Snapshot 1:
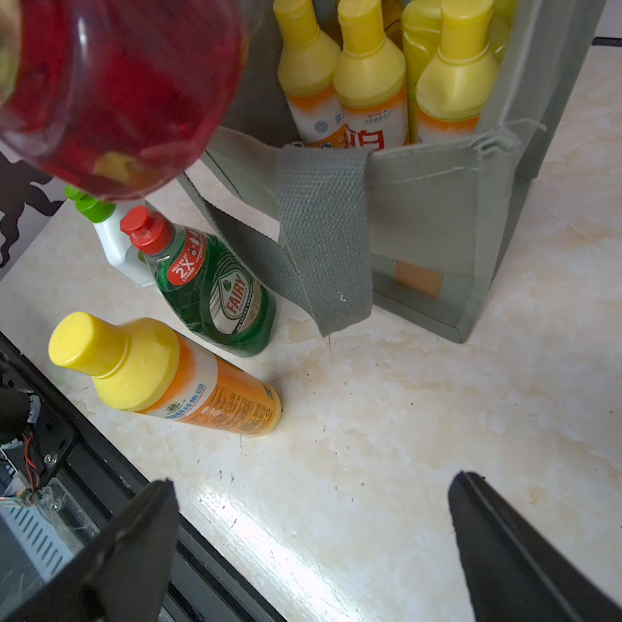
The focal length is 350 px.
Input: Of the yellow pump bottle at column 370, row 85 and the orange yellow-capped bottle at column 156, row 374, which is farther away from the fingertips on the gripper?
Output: yellow pump bottle
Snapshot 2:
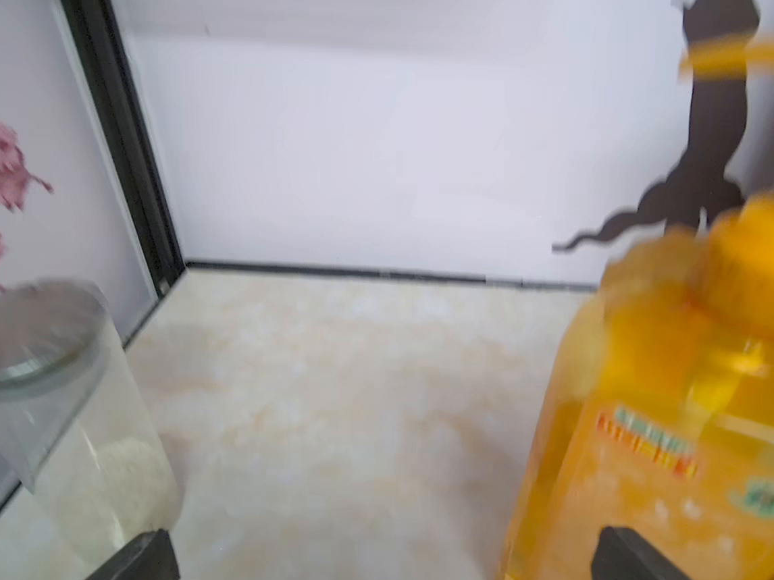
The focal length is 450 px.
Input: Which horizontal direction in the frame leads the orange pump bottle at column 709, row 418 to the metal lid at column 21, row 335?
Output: left
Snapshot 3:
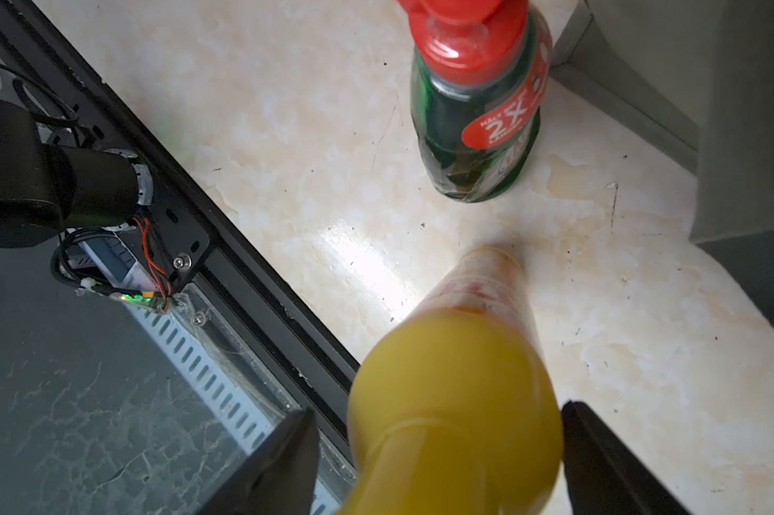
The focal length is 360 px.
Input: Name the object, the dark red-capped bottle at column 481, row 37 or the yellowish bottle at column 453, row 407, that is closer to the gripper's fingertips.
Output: yellowish bottle
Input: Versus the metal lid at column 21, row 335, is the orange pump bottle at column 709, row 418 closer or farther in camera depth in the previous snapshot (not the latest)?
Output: closer
